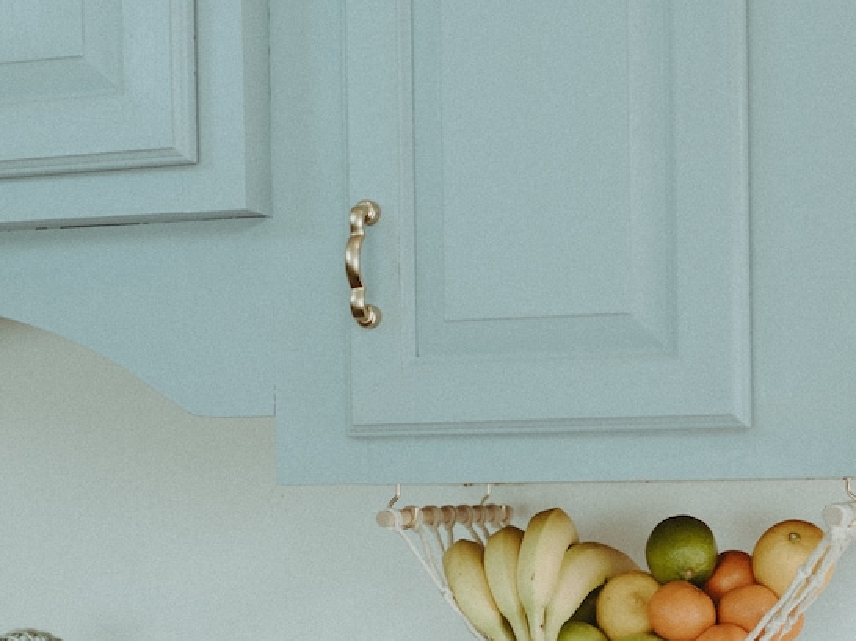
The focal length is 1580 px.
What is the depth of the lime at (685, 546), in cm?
132.0
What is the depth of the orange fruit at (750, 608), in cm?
128.7
